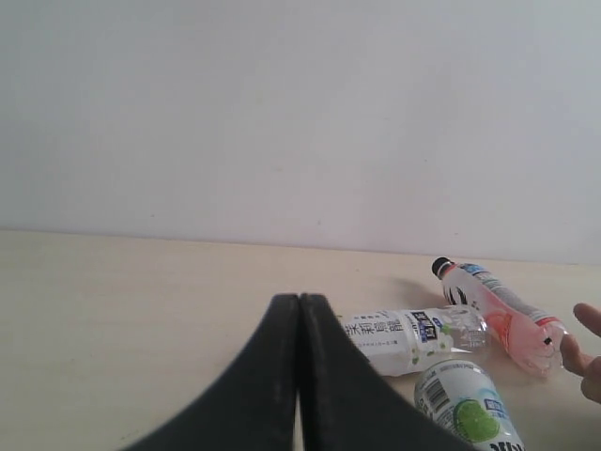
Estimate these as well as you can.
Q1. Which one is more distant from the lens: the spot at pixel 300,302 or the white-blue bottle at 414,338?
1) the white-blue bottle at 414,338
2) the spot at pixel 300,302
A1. 1)

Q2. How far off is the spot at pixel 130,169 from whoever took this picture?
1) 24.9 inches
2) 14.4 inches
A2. 1)

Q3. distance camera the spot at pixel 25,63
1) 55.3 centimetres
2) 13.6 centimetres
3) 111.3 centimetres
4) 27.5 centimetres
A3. 1)

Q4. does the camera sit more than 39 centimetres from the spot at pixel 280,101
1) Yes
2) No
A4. 1)

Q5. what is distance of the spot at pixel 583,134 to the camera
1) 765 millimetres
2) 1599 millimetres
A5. 1)

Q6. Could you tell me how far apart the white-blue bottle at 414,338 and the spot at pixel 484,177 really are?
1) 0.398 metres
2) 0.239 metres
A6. 1)

